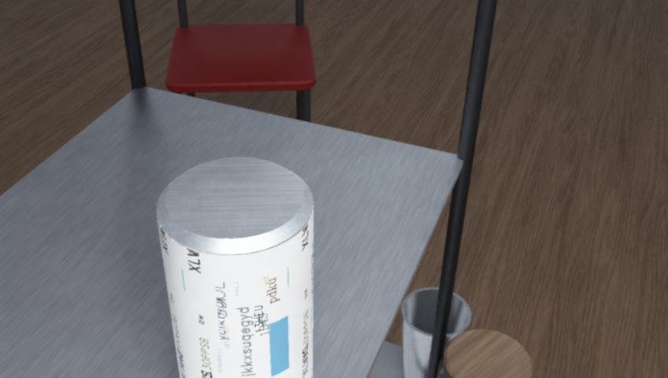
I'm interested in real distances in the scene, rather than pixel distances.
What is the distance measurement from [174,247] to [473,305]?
193.9cm

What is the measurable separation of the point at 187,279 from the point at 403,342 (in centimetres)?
47.7

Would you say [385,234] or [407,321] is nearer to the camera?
[385,234]

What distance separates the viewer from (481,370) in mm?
626

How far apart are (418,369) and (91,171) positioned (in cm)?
38.0

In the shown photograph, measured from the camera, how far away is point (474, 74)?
0.53 m

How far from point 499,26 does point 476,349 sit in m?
3.27

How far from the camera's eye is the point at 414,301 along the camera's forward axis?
76.8cm

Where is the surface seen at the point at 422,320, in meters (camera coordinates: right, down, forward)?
(0.090, 0.133, 0.787)

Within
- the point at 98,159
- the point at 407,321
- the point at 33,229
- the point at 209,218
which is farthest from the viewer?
the point at 407,321

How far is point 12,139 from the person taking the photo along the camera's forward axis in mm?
2812

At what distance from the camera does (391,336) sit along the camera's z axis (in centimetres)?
206.8

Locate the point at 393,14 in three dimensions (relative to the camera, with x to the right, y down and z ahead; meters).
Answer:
(0.292, -0.857, 3.796)

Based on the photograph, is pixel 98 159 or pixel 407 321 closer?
pixel 98 159

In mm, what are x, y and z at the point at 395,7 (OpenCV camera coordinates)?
(305, -908, 3868)

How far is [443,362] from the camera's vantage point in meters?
0.65

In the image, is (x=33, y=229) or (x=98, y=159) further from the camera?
(x=98, y=159)

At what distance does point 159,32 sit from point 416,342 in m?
3.10

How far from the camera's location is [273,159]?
566 millimetres

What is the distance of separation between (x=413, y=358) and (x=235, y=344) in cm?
45.0

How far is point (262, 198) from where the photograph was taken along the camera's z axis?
32.4cm

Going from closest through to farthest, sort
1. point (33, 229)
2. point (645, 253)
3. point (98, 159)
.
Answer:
point (33, 229) < point (98, 159) < point (645, 253)

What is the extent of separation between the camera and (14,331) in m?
0.42
